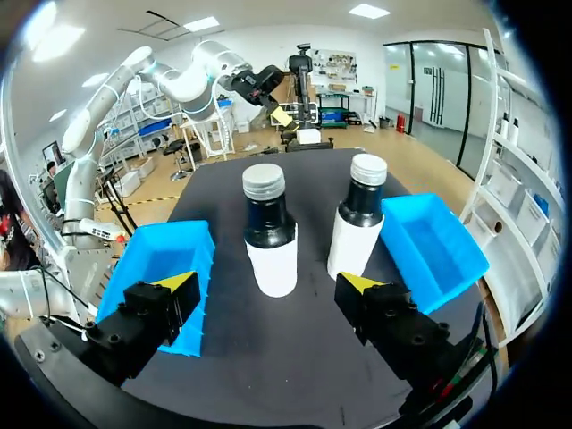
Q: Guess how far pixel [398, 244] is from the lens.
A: 0.28 meters
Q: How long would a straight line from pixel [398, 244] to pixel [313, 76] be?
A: 4.37 meters
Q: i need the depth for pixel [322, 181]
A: 0.53 meters
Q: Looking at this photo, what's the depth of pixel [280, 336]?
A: 0.22 meters
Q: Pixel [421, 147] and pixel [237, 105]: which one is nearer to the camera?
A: Pixel [421, 147]
